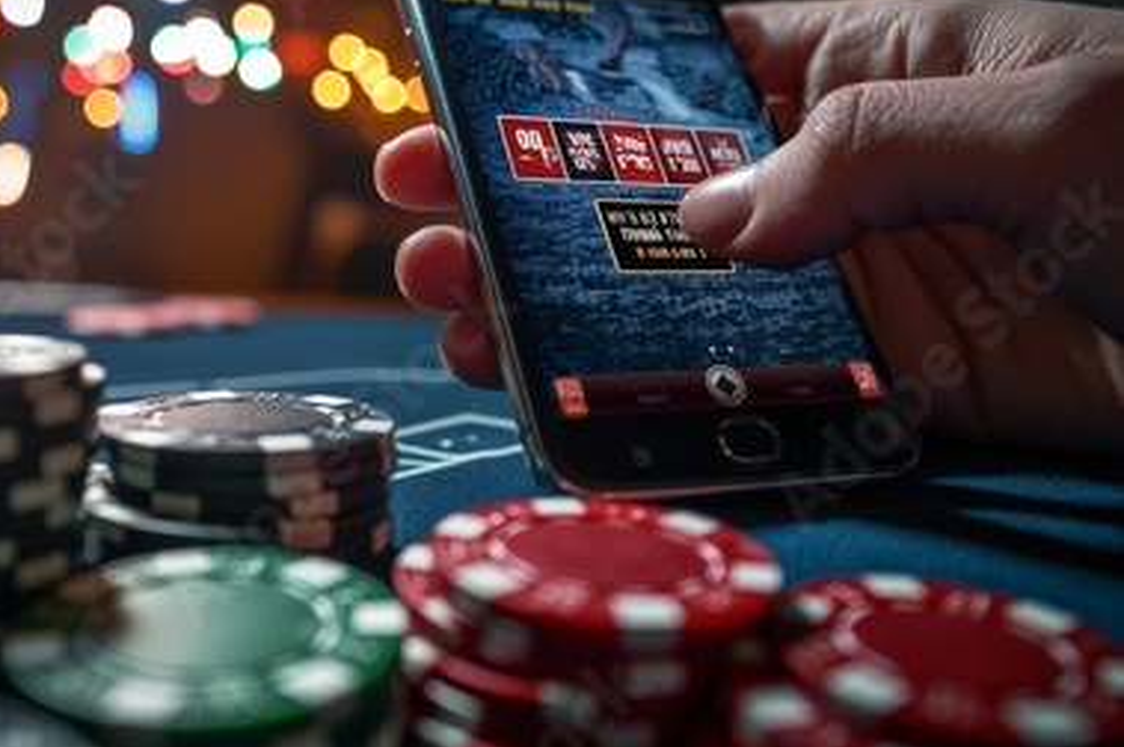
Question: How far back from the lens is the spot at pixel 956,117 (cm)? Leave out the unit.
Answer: 22.9

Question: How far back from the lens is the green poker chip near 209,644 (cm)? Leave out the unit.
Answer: 16.0

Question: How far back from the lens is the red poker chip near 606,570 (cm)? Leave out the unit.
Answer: 17.2

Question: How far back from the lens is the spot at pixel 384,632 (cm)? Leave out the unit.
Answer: 16.0

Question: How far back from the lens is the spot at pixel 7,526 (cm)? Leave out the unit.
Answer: 18.1

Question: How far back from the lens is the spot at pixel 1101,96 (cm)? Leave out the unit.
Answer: 22.5

